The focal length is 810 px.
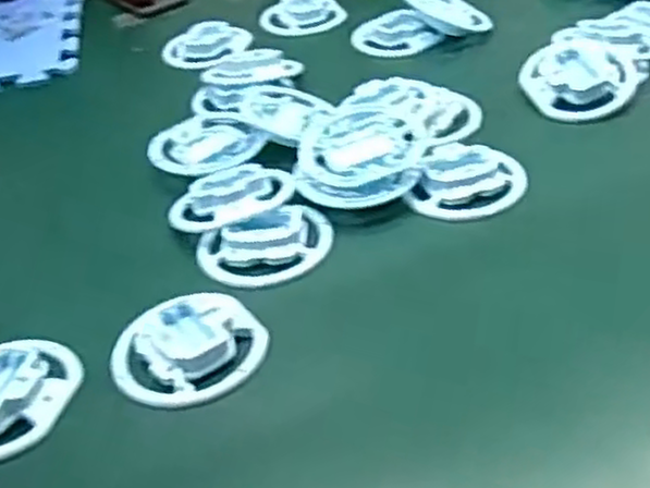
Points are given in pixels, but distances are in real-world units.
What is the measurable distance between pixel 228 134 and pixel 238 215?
155mm

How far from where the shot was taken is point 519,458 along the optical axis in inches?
20.53

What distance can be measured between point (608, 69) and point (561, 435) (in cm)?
40.2

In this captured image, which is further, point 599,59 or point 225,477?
point 599,59

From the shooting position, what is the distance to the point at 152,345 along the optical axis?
0.555 meters

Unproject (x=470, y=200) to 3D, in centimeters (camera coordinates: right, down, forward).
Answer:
(12.0, -3.5, 66.6)

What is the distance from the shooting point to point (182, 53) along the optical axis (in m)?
1.003

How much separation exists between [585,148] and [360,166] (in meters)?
0.194

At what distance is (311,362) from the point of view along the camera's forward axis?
55.3 cm

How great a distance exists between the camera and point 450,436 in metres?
0.528

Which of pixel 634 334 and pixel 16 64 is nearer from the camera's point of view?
pixel 634 334

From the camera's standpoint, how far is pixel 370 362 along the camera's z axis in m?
0.549

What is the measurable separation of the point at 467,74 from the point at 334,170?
0.244 m

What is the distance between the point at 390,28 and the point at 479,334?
19.69 inches

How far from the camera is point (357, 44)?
0.957 meters

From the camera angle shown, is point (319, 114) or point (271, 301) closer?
point (271, 301)

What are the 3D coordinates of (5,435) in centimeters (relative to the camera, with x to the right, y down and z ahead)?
(-20.4, 12.2, 52.7)

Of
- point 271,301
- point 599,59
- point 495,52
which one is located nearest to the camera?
point 271,301

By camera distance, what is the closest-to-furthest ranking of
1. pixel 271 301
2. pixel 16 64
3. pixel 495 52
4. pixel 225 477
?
pixel 225 477 < pixel 271 301 < pixel 495 52 < pixel 16 64

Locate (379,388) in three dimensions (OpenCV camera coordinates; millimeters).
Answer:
(36, 96, 540)

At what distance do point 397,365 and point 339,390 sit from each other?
0.043m

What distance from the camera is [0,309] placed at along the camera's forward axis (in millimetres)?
668

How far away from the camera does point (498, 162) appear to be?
0.690 m
